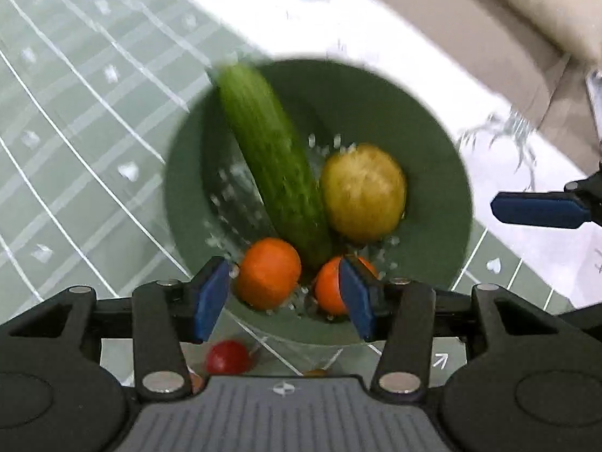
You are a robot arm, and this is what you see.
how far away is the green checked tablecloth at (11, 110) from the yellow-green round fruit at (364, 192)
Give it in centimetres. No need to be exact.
approx 33 cm

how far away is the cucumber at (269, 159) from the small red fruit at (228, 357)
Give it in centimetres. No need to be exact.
approx 13 cm

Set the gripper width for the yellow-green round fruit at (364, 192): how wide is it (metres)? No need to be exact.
About 0.06 m.

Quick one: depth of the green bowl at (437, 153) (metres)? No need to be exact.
It's about 0.27 m away.

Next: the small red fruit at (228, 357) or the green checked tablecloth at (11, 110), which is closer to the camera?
The small red fruit is in front.

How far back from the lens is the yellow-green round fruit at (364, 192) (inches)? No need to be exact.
The depth is 10 in.

